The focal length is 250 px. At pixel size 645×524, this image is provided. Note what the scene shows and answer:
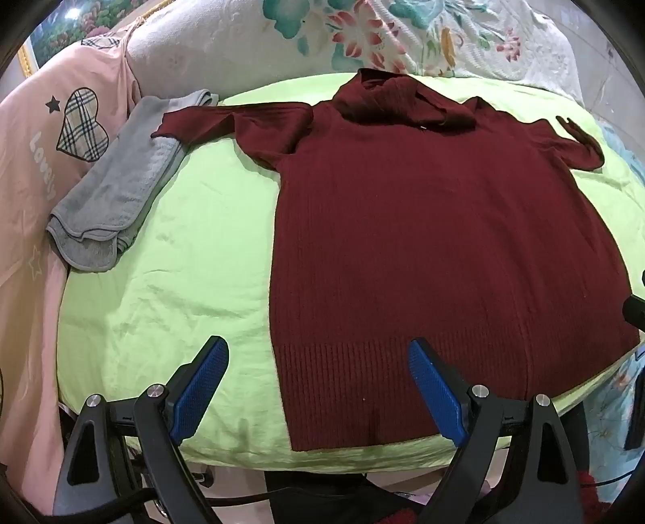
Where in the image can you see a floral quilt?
[403,36]

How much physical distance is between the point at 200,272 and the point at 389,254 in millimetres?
203

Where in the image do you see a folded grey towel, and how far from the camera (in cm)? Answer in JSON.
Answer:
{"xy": [117, 193], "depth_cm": 32.9}

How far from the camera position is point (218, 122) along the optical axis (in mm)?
398

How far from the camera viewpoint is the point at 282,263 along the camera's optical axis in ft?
0.775

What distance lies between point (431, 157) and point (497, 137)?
17.4 cm

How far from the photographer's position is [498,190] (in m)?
0.251

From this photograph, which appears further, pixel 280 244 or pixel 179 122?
pixel 179 122

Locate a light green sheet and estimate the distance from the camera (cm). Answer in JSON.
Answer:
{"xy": [169, 290], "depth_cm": 25.4}

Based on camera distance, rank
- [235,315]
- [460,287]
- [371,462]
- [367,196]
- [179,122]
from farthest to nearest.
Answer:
[179,122]
[367,196]
[235,315]
[460,287]
[371,462]

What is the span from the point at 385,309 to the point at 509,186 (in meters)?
0.256

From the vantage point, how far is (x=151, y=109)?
450mm

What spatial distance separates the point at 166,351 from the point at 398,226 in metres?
0.272

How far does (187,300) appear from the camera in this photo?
0.244 m

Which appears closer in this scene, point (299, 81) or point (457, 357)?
point (457, 357)

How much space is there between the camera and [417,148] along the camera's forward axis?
315 millimetres

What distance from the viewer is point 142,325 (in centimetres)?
23.4

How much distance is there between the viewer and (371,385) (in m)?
0.172

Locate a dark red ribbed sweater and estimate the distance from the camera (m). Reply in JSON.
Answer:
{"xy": [435, 241], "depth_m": 0.228}

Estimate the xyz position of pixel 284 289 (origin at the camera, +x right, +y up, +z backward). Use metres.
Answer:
(-0.030, -0.016, -0.222)

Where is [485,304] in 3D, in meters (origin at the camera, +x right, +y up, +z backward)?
(0.149, -0.029, -0.184)

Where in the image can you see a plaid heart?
(81, 120)
